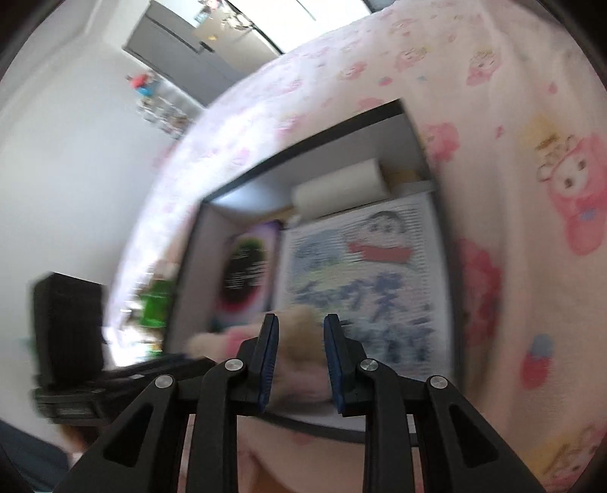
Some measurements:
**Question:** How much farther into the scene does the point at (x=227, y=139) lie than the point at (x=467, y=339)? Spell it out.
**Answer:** Forty-nine centimetres

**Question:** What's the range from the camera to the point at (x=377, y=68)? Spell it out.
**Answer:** Thirty-four centimetres

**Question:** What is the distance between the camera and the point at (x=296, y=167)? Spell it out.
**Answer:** Twenty-two centimetres

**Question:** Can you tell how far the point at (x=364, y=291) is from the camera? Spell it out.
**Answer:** Eighteen centimetres

